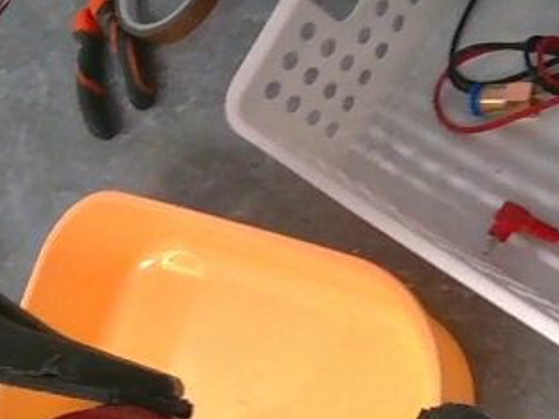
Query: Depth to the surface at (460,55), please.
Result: It's about 34.1 centimetres away.
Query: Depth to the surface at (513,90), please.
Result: It's about 32.1 centimetres away.
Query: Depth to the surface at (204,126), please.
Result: It's about 44.3 centimetres away.
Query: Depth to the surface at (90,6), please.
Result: It's about 52.3 centimetres away.
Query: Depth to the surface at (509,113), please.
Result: It's about 32.8 centimetres away.
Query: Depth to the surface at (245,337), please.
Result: It's about 38.0 centimetres away.
